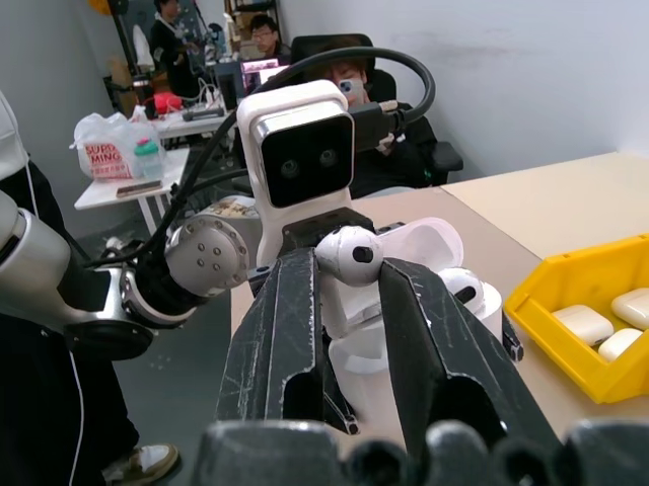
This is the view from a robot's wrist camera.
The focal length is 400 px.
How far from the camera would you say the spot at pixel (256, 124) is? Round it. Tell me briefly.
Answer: In this image, the depth of the spot at pixel (256, 124) is roughly 0.17 metres.
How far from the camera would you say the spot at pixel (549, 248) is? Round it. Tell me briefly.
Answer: In this image, the depth of the spot at pixel (549, 248) is roughly 0.51 metres.
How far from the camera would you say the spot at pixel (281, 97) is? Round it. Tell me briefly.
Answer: In this image, the depth of the spot at pixel (281, 97) is roughly 0.17 metres.
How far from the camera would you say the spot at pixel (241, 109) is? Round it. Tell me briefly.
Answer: In this image, the depth of the spot at pixel (241, 109) is roughly 0.17 metres.
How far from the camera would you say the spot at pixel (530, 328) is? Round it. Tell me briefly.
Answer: In this image, the depth of the spot at pixel (530, 328) is roughly 0.36 metres.
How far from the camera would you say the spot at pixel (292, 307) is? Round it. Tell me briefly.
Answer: In this image, the depth of the spot at pixel (292, 307) is roughly 0.07 metres.
